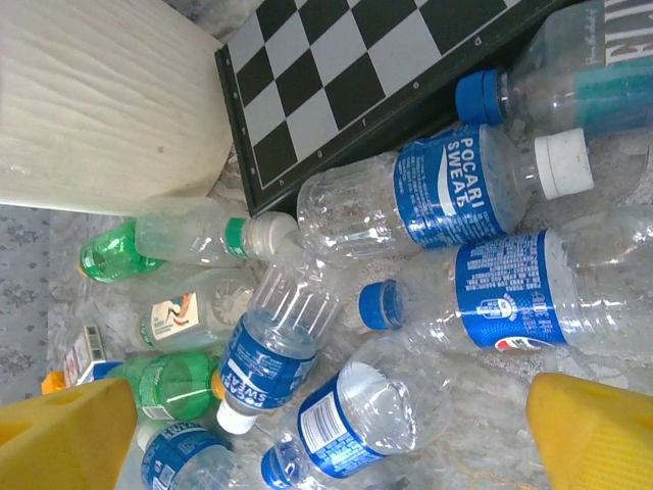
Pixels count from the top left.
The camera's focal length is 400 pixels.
Question: Please report the distance between the lens and the blue label seen at 344,455. [cm]
Answer: 22.6cm.

Question: Does point 434,457 lie farther from the camera than point 201,302? (yes/no)
Answer: No.

Question: Can you tell me which is farther away, point 286,240 or point 180,380?
Answer: Point 180,380.

Question: Distance of point 45,299 from the lens, in cm?
Answer: 73.0cm.

Question: distance camera point 193,383
[cm]
Answer: 34.4cm.

Question: Please report the distance between the lens and point 70,136. [cm]
Answer: 30.3cm.

